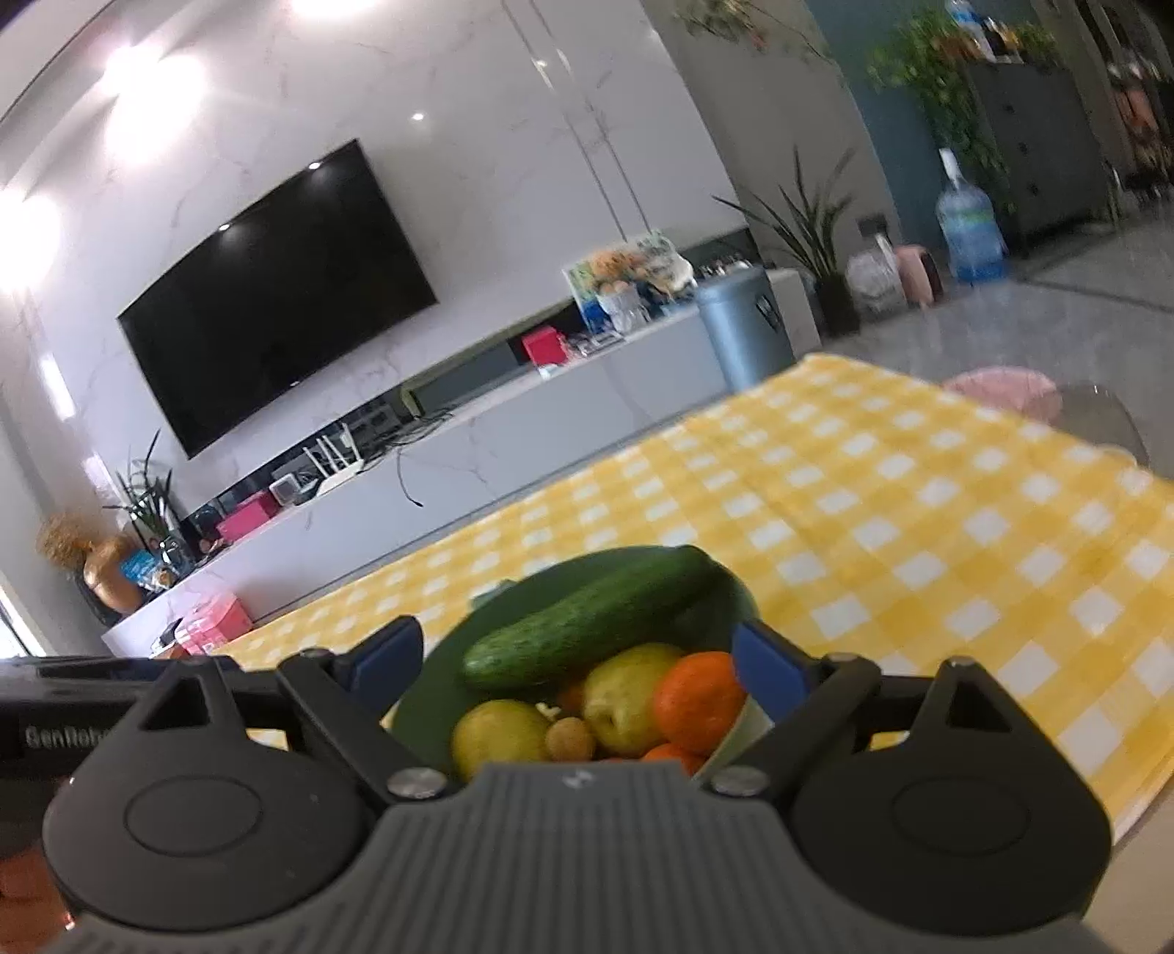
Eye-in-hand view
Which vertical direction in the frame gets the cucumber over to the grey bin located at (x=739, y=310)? Up
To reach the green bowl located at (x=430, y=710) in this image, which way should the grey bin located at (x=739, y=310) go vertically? Down
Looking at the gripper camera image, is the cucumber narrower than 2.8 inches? Yes
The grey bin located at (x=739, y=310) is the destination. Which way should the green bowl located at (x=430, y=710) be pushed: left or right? Right
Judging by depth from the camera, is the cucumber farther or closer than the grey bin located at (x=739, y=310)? Closer
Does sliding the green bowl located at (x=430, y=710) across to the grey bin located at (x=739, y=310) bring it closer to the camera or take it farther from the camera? Farther
